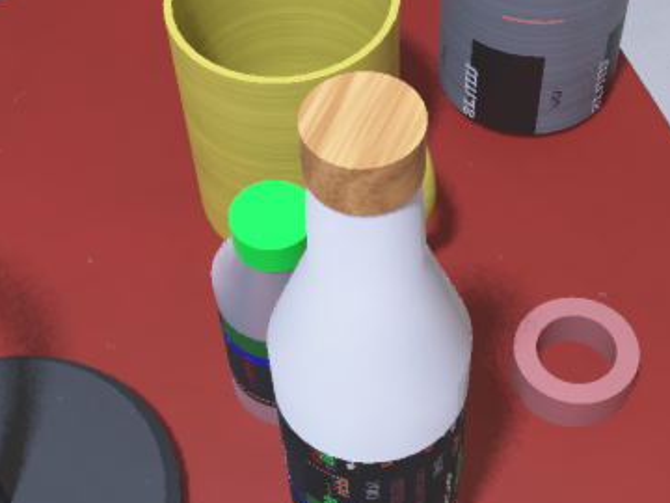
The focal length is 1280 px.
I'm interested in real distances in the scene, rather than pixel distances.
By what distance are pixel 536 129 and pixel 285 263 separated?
194 mm

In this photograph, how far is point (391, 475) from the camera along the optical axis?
381 mm

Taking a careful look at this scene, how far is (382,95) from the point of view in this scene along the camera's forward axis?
301mm

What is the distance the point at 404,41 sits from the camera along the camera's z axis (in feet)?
2.084

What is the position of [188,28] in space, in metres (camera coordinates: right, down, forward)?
(-0.059, -0.090, 0.525)

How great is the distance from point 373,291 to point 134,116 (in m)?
0.314

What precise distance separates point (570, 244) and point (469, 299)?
5.3 cm

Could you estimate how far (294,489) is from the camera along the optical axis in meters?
0.423

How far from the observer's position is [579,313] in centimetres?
51.5

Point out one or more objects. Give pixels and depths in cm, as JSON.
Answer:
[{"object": "mug", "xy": [274, 27], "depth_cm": 56.3}]

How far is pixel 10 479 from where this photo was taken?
1.582 feet

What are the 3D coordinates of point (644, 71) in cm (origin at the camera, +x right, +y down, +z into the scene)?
(35.5, -20.5, 147.1)

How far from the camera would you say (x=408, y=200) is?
30.4cm

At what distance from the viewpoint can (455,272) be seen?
55.2 centimetres

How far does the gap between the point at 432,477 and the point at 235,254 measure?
109 mm
